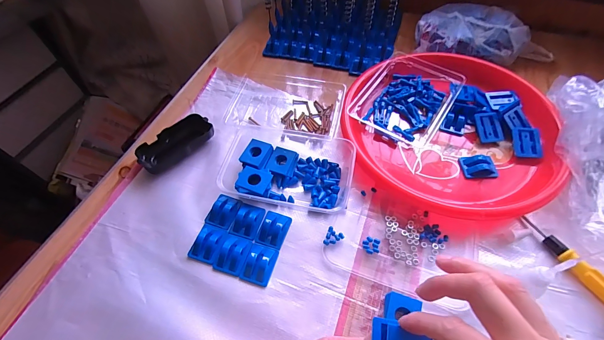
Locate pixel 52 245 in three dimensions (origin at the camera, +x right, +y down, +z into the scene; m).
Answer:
(-0.312, 0.094, 0.373)

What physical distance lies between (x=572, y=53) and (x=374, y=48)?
36.1 centimetres

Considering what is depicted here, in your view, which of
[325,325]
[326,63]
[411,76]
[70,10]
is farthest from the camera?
[70,10]

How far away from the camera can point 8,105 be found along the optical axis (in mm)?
871

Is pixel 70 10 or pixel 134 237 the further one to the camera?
pixel 70 10

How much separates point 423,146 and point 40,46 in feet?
3.669

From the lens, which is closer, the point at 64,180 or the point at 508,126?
the point at 508,126

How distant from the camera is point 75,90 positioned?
103.9 centimetres

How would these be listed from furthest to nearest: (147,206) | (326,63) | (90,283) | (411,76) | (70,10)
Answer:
(70,10) > (326,63) > (411,76) > (147,206) > (90,283)

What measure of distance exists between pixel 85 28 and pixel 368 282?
1.183 meters

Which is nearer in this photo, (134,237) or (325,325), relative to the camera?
(325,325)

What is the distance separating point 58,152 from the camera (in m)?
1.055

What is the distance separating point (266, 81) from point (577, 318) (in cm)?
53.0

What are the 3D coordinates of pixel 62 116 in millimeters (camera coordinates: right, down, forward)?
(-822, -182, 1021)

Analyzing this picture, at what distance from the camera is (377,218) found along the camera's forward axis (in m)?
0.377

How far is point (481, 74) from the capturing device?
0.493 m

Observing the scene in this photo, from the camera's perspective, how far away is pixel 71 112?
3.399 feet

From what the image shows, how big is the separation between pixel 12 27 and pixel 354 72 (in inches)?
37.43

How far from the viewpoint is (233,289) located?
334 millimetres

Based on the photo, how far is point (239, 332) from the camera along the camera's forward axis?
309 mm

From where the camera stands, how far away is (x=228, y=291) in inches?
13.11

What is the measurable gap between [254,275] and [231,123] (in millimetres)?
251

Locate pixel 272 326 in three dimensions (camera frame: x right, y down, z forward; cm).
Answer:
(-3.1, 16.4, 31.2)
